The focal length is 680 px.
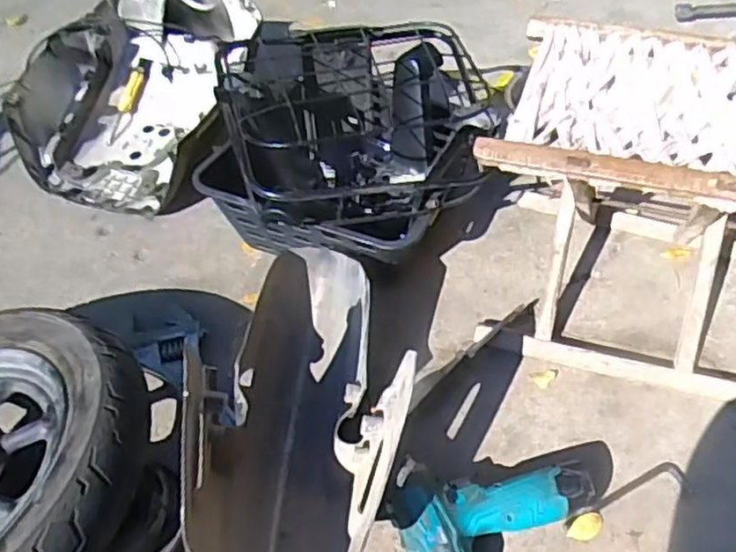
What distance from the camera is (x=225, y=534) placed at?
58.3 cm

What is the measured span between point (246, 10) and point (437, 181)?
1.238 ft

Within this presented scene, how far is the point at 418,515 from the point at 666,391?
0.951 feet

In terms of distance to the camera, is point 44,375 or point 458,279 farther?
point 458,279

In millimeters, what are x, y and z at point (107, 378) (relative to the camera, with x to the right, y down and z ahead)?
(-224, 89, 611)

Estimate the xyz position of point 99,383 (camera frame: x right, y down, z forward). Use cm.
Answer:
(-23.1, 9.3, 61.1)

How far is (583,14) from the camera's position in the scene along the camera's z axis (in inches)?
42.81

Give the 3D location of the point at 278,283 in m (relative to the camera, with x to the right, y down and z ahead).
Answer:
(-0.089, 0.007, 0.695)

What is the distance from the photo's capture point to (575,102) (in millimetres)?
615

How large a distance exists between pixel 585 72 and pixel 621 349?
0.29 m

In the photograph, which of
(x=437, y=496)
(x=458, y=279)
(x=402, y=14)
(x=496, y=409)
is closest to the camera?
(x=437, y=496)

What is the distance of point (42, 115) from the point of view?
0.87 metres

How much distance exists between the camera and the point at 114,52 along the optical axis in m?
0.93

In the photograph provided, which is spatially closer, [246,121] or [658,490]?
[658,490]

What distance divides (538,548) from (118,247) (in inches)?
23.04

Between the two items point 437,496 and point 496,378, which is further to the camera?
point 496,378

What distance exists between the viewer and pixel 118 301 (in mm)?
805

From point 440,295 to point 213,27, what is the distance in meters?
0.49

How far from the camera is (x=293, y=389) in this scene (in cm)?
70.6

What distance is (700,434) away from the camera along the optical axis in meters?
0.64

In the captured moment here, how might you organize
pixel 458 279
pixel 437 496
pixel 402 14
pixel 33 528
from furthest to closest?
1. pixel 402 14
2. pixel 458 279
3. pixel 437 496
4. pixel 33 528

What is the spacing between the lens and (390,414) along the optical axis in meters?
0.57

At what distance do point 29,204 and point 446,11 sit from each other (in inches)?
27.17
